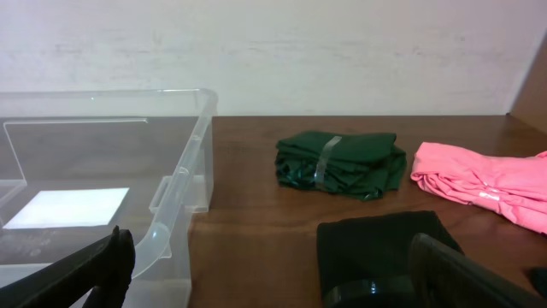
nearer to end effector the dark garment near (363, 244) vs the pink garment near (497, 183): dark garment
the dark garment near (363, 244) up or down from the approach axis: down
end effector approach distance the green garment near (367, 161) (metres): 0.258
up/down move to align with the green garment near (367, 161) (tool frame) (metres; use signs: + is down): 0.091
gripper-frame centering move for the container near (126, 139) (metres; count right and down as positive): (-0.197, 0.067)
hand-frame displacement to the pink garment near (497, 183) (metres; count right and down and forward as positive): (0.281, 0.106, 0.227)
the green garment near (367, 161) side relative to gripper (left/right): right
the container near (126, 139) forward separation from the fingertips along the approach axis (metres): 0.273
